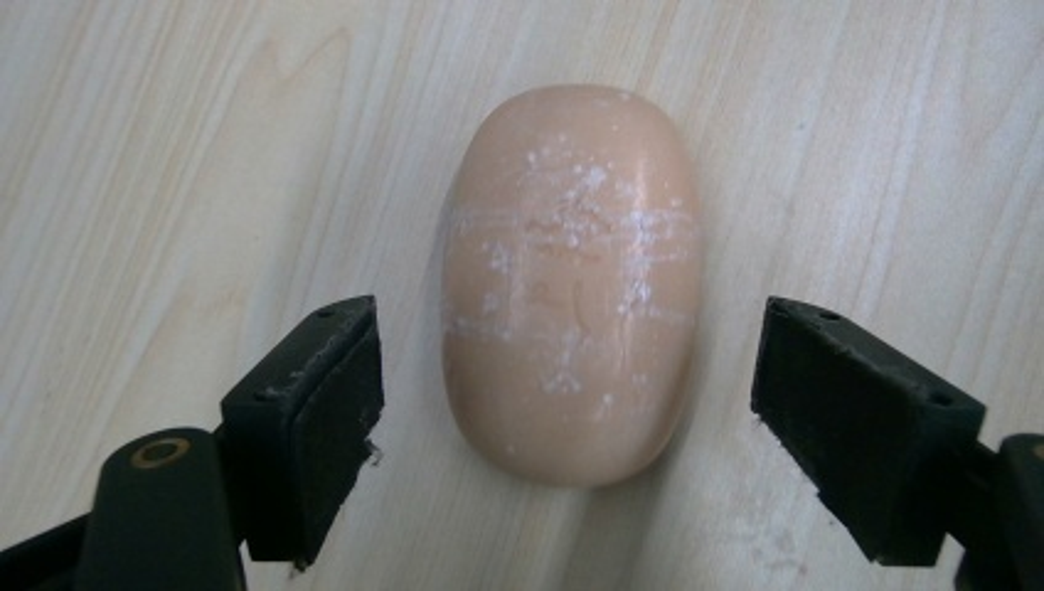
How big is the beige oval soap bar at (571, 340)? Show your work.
Actual size ≈ 8.9 cm
Edge pixels: (571, 87), (571, 483)
Size in the image = 483 - 87 = 396 px
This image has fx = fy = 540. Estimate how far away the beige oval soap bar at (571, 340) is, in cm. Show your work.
Depth = focal length × actual size / size in the image = 540 × 8.9 / 396 = 12.1 cm
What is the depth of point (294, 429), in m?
0.07
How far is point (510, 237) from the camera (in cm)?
11.5
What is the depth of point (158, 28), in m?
0.16
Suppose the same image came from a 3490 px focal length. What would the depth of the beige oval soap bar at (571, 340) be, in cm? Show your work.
Depth = focal length × actual size / size in the image = 3490 × 8.9 / 396 = 78.4 cm
